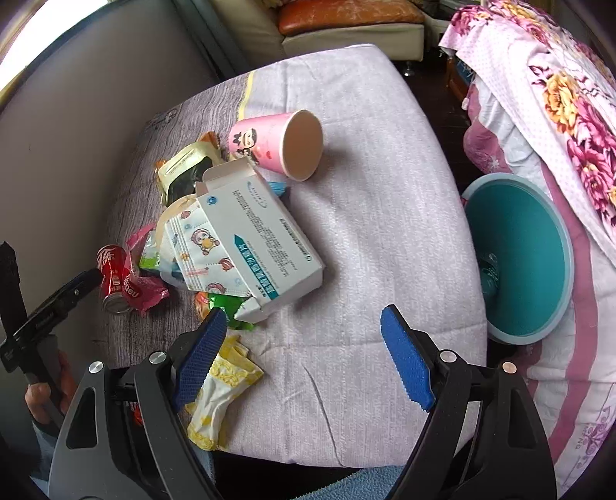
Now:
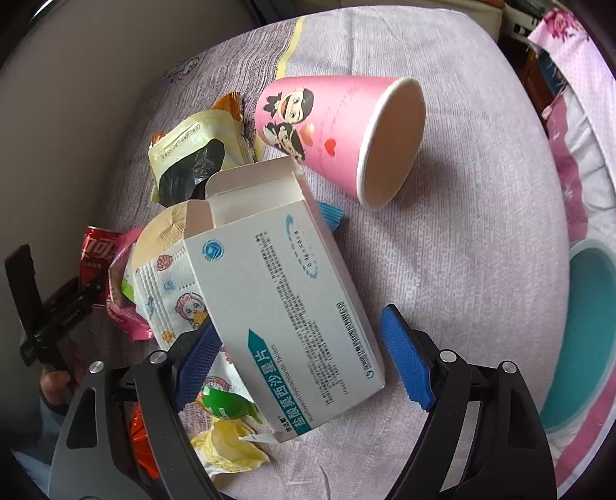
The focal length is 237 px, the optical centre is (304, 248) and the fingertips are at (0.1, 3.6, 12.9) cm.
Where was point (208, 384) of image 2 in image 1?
[210, 293]
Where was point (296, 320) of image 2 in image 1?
[258, 228]
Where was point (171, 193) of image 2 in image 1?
[175, 198]
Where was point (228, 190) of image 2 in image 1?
[215, 177]
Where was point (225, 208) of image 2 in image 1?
[214, 185]
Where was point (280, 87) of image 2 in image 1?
[239, 127]
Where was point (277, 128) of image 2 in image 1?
[242, 151]
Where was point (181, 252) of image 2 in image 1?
[196, 207]
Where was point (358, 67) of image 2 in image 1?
[290, 104]
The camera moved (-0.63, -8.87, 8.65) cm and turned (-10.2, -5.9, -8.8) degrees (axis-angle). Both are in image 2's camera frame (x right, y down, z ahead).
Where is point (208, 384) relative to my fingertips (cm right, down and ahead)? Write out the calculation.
Match in image 1: (210, 293)
Lens distortion: too large to triangulate
Estimated depth ≈ 11.3 cm
Right of the camera ≈ -5.6 cm
Down from the camera ≈ 7.9 cm
From the fingertips = (right, down, depth) - fingertips = (-5.6, 7.9, 11.3) - (0.1, 3.6, 12.9) = (-5.7, 4.3, -1.6) cm
Between the fingers? no
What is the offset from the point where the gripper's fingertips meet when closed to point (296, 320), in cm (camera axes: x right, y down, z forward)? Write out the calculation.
Match in image 1: (258, 228)
Lens distortion: small
With the camera's turn undone = (258, 228) rotated by (10.2, 5.9, 8.8) degrees = (289, 180)
Parallax in y = 180 - 320 = -140 px
Pixels from centre = 180 - 248 = -68 px
Depth = (focal length · move down - pixels from centre · move ahead) / parallax = (237 · (-8.87) - (-68) · 8.65) / (-140) = (-2102.19 - (-588.2)) / (-140) = -1513.99 / (-140) = 10.8 cm
Right of the camera = (x - centre x) · depth / focal length = (296 - 304) · 10.8 / 237 = -0.4 cm
Down from the camera = (y - centre y) · depth / focal length = (320 - 248) · 10.8 / 237 = 3.3 cm
From the fingertips = (right, down, depth) - fingertips = (-0.4, 3.3, 10.8) - (0.1, 3.6, 12.9) = (-0.5, -0.3, -2.1) cm
Between the fingers? yes
